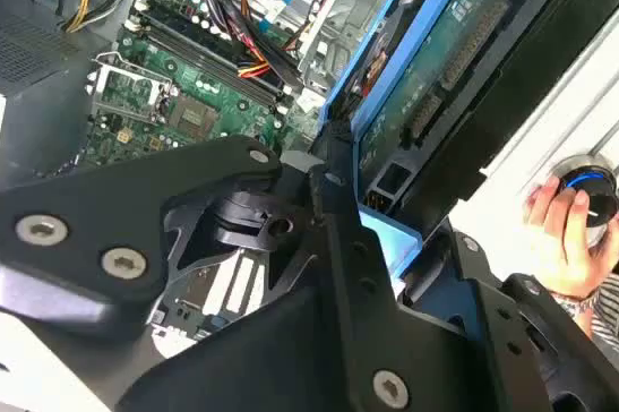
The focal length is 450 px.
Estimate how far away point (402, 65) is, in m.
0.136
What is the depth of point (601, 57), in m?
0.429
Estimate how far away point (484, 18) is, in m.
0.103
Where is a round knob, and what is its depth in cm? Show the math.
Pixel: (594, 179)
Edge pixels: (575, 168), (613, 215)
Span in pixels = √((613 − 575)² + (215 − 168)²) = 60 px
True span ≈ 6.1 cm
Distance from the camera = focal length × true span / span in pixels = 450 × 6.1 / 60 = 45.8 cm
